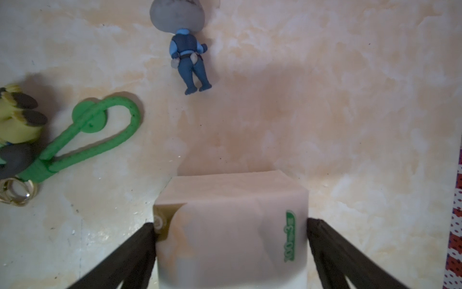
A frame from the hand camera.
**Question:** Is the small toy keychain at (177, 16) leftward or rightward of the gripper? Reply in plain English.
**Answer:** To center on the small toy keychain at (177, 16), the arm must translate left.

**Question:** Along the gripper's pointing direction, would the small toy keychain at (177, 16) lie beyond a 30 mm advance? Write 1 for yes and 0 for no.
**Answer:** 1

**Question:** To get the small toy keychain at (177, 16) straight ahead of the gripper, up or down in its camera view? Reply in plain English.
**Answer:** From the wrist cam's viewpoint, getting the tool on the small toy keychain at (177, 16) means going up.

